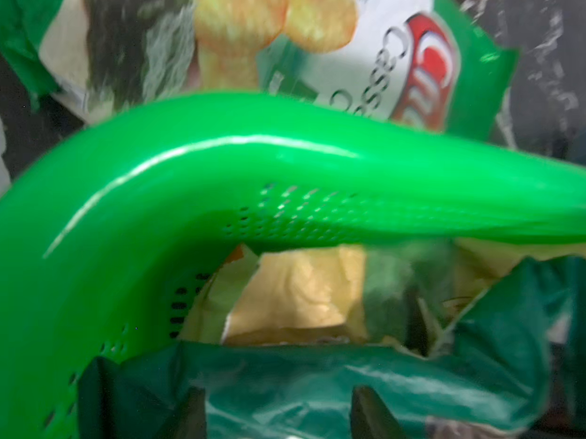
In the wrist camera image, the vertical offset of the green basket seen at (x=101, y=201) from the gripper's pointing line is 6.2 cm up.
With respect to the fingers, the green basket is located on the left.
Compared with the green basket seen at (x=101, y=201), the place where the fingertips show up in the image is lower.
